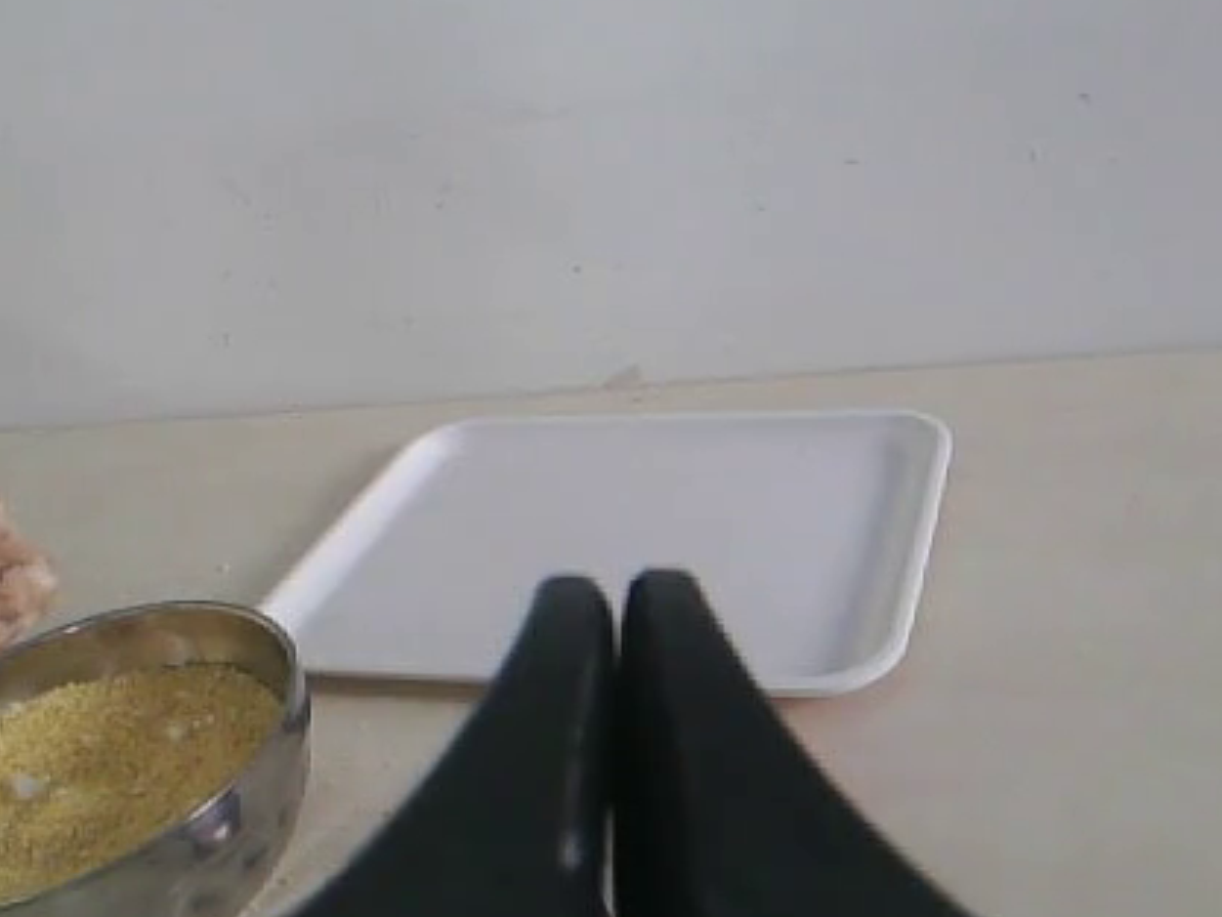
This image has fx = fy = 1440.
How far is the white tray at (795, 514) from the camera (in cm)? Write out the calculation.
Actual size: about 25.9 cm
Edges: (299, 563), (926, 551)
Apparent size = sqrt((926 - 299)^2 + (563 - 551)^2) = 627 px
Distance from the camera = focal length * actual size / apparent size = 1440 * 25.9 / 627 = 59.5 cm
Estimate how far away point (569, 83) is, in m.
0.668
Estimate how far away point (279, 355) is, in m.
0.776
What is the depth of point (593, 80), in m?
0.666
